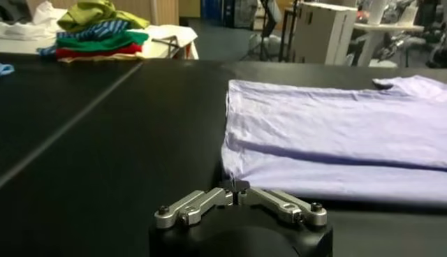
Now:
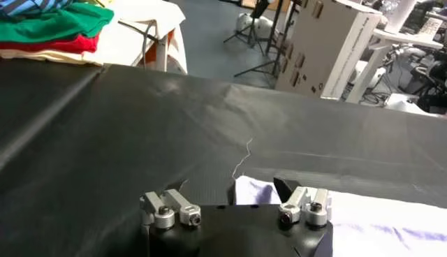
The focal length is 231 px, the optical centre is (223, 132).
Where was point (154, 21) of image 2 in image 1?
[175, 36]
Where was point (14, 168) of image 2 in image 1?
[116, 90]
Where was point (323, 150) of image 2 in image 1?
[273, 80]
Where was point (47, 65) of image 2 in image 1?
[115, 63]
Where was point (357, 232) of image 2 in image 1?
[279, 100]
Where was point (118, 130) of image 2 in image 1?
[159, 79]
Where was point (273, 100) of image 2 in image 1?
[249, 64]
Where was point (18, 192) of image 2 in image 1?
[121, 95]
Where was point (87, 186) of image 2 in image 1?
[149, 93]
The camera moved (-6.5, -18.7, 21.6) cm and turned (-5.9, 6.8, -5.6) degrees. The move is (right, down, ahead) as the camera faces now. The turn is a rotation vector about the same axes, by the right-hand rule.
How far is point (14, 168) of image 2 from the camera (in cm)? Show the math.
In image 1: (116, 90)
Lens distortion: small
Without the rotation = (116, 90) rotated by (5.9, -6.8, 5.6) degrees = (83, 48)
Shift in y = 48 − 168 = -120 px
Pixels from centre = 48 − 132 = -84 px
Depth = (focal length × move down − pixels from centre × move ahead) / shift = (231 × (-18.7) − (-84) × 21.6) / (-120) = (-4319.7 − (-1814.4)) / (-120) = -2505.3 / (-120) = 20.9 cm
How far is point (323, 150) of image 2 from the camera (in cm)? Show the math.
In image 1: (273, 80)
Lens distortion: small
Without the rotation = (273, 80) rotated by (5.9, -6.8, 5.6) degrees = (252, 60)
Shift in y = 60 − 150 = -90 px
Pixels from centre = 60 − 132 = -72 px
Depth = (focal length × move down − pixels from centre × move ahead) / shift = (231 × (-18.7) − (-72) × 21.6) / (-90) = (-4319.7 − (-1555.2)) / (-90) = -2764.5 / (-90) = 30.7 cm
